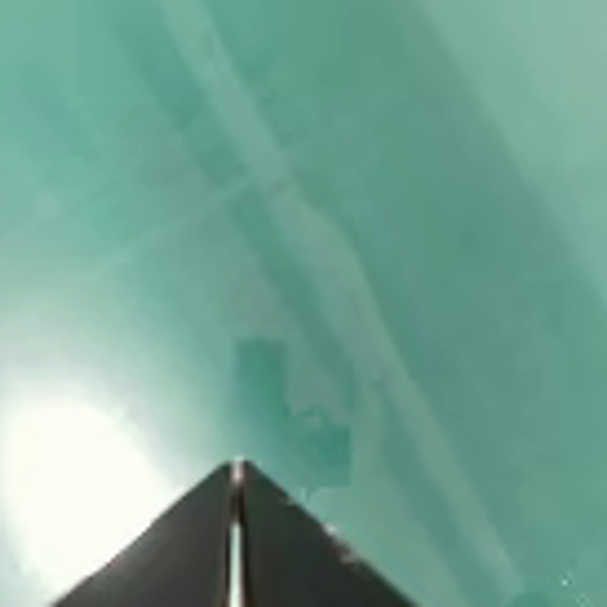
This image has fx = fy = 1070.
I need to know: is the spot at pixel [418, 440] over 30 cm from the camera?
yes
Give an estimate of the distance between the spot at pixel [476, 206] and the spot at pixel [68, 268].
around 16.7 cm
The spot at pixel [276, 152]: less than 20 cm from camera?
no
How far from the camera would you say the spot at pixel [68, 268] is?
around 43.1 cm
